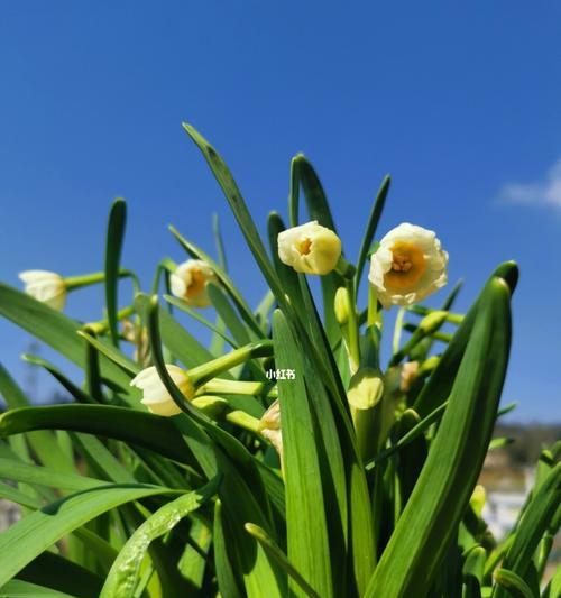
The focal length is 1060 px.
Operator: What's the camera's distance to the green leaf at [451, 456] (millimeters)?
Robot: 425 millimeters
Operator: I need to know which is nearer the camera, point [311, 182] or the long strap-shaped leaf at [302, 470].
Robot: The long strap-shaped leaf at [302, 470]
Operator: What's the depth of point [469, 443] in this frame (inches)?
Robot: 16.6 inches
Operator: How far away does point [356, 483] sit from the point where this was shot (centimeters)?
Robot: 48.1 centimeters
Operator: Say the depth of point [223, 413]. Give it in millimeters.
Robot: 527 millimeters
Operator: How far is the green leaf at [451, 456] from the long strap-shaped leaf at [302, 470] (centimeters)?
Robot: 7.7 centimeters
